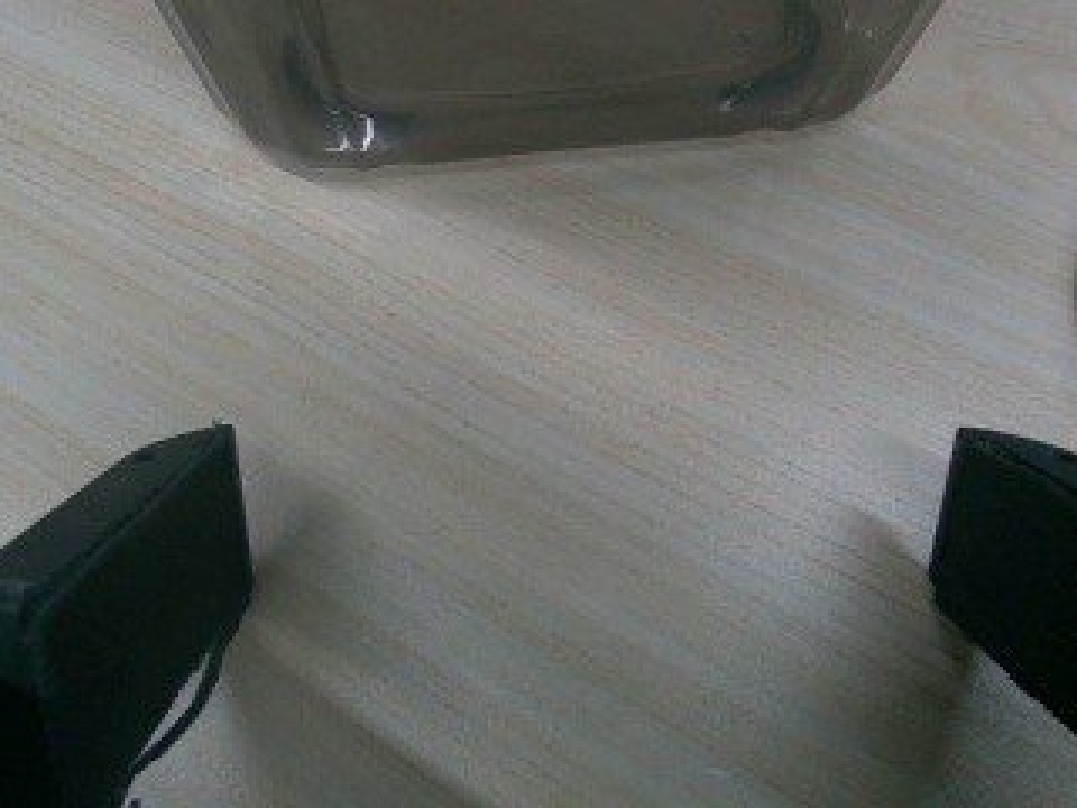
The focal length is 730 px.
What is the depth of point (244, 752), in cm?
8.9
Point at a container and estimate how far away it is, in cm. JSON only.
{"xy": [358, 82], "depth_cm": 11.0}
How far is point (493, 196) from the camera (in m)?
0.129
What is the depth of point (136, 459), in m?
0.073
